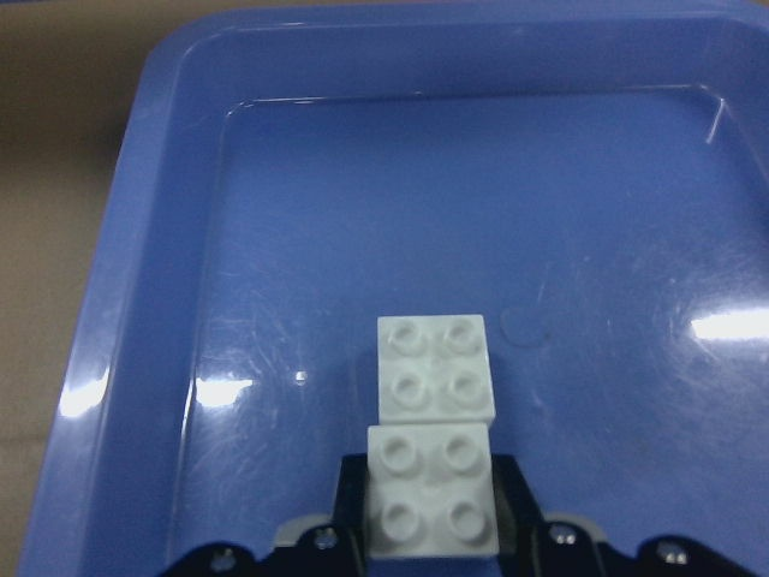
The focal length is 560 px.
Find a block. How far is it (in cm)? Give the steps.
Location: (434, 357)
Edges: (379, 371), (490, 369)
Apparent size = sqrt((490 - 379)^2 + (371 - 369)^2) = 111 px
True size: about 3.1 cm
Depth = focal length * true size / apparent size = 560 * 3.1 / 111 = 15.6 cm
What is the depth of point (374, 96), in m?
0.243
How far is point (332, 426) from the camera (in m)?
0.170
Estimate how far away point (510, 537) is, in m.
0.134
